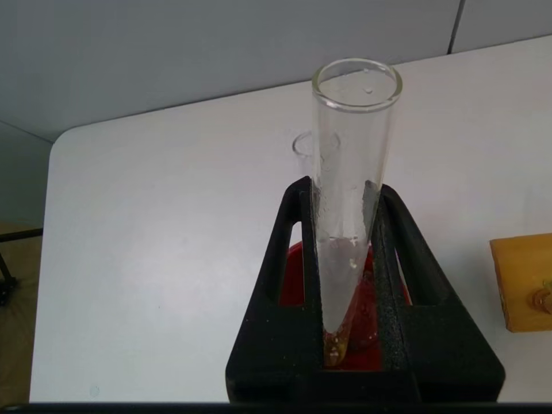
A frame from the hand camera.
<question>Is the point at <58, 124> less than 900 millimeters away from where the picture was taken? (Y/N)</question>
<answer>Y</answer>
<question>From the camera, how far is the point at <294, 134>, in mm? Leave out the unit.</question>
<answer>322</answer>
<question>Please give distance of the point at <58, 124> from the point at <294, 134>. Use mm. Leave out the unit.</question>
<answer>241</answer>
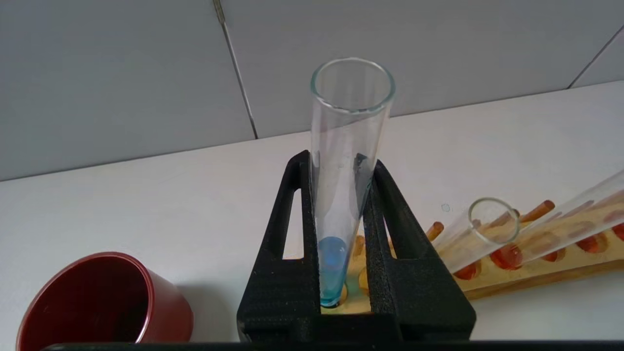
<question>Is the point at <60, 173> less than 300 millimeters away from where the picture was taken? (Y/N)</question>
<answer>N</answer>
<question>From the camera, how far is the point at <278, 95>, in mm? Leave out the unit.</question>
<answer>328</answer>
<question>Please give distance of the point at <123, 278> from the point at <230, 97>. Use mm. Leave out the unit.</question>
<answer>188</answer>
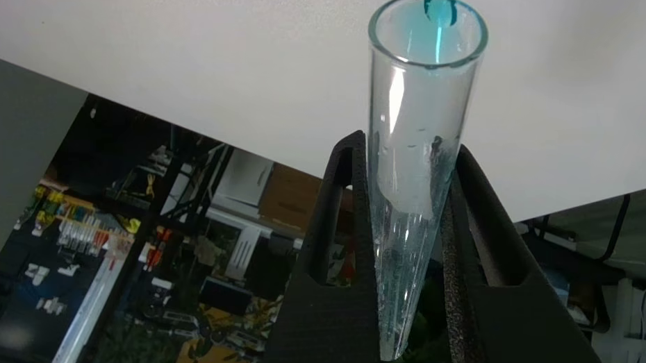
<question>Is the point at <585, 228> less than 5000 millimeters away from where the picture was taken? (Y/N)</question>
<answer>Y</answer>
<question>From the camera, how far is the point at <87, 185>, in mm? Leave out the unit.</question>
<answer>1744</answer>
<question>Please give distance of the point at <585, 228> from the point at <342, 11>. Use mm. Leave out the unit.</question>
<answer>2320</answer>
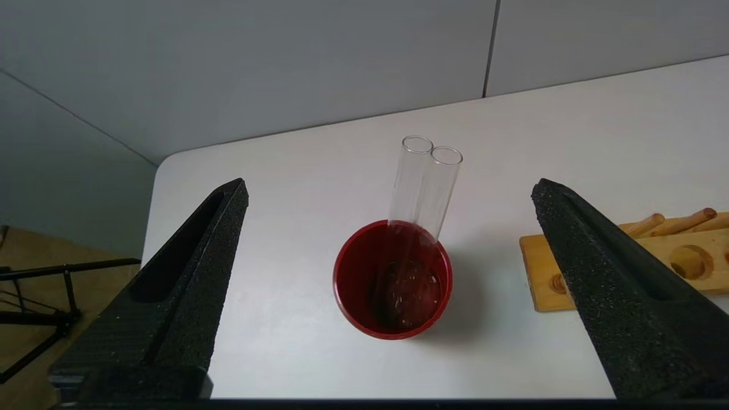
<question>Is the point at <166, 57> less than 770 millimeters away from where the picture was taken? (Y/N)</question>
<answer>Y</answer>
<question>From the camera, how far is the point at <347, 390>, in mm? Leave out the unit.</question>
<answer>315</answer>
<question>Please give distance of the point at <501, 134> from the point at <166, 57>. Use mm. Leave out the unit.</question>
<answer>319</answer>
